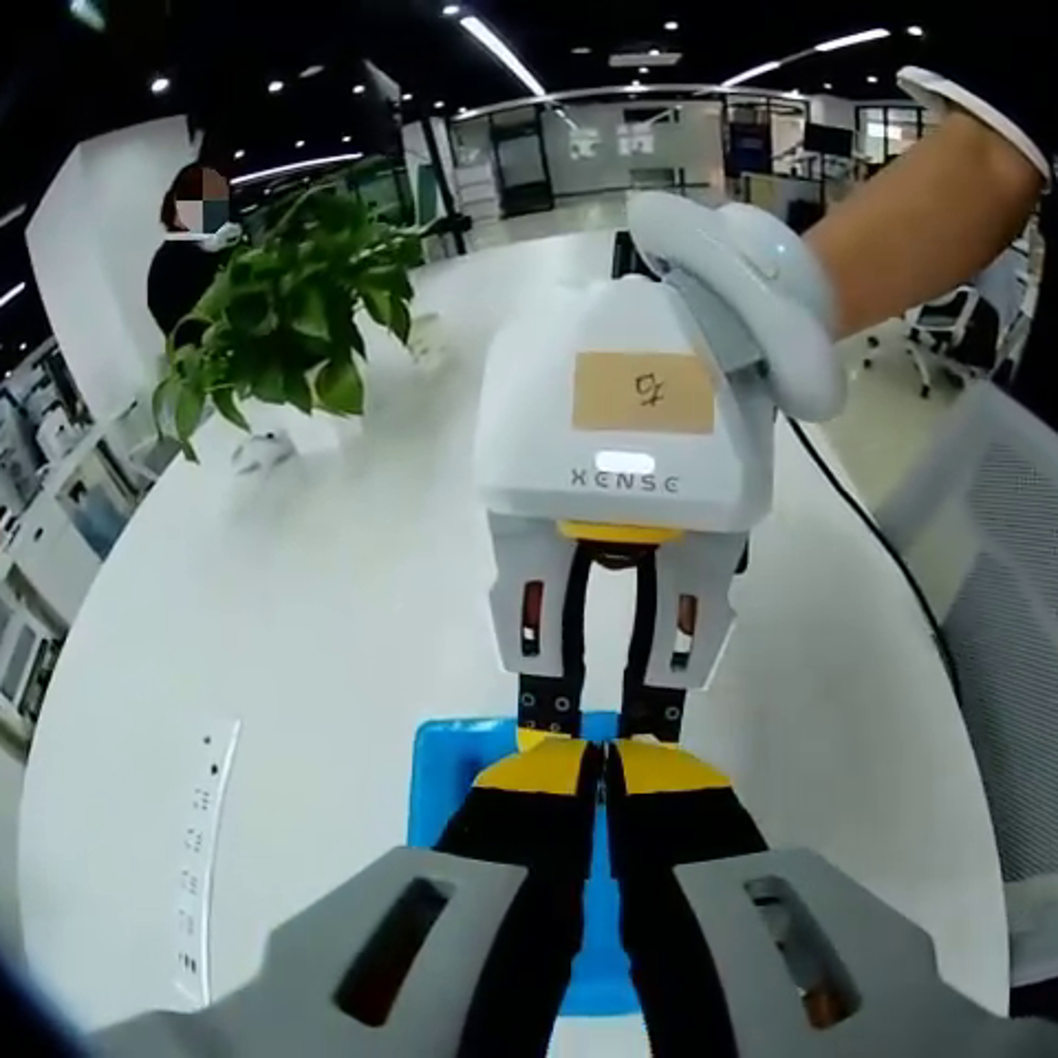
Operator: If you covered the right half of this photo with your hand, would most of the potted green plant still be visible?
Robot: yes
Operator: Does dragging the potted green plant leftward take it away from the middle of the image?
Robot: yes
